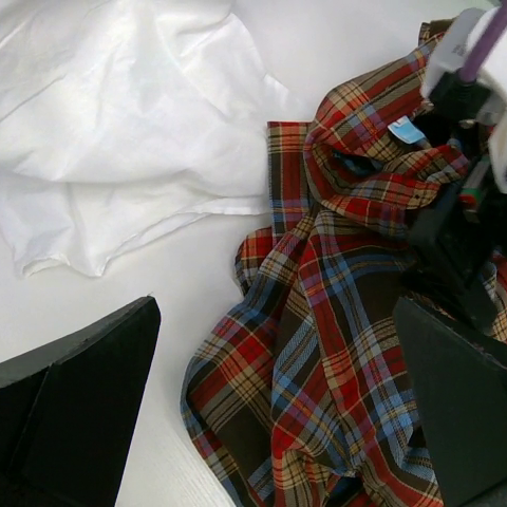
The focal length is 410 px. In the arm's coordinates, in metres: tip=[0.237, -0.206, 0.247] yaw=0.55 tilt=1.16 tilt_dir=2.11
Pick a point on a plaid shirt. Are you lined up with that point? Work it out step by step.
Plaid shirt: pixel (299, 401)
Where the gripper would land if it went straight down: (268, 352)
Error right in the image ≈ 0.024 m
Error up in the image ≈ -0.038 m
Image right, in the arm's axes = (cos(yaw), sin(yaw)) = (cos(0.55), sin(0.55)) = (0.853, 0.523)
Image up, in the arm's axes = (-sin(yaw), cos(yaw)) = (-0.523, 0.853)
Move = error right * image right + error up * image up = 0.024 * (0.853, 0.523) + (-0.038) * (-0.523, 0.853) = (0.040, -0.020) m
New position = tip + move = (0.237, -0.206) + (0.040, -0.020) = (0.277, -0.226) m
Length of the move = sqrt(0.040^2 + (-0.020)^2) = 0.045 m
Lined up (within 0.02 m)? 0.045 >= 0.02, so no
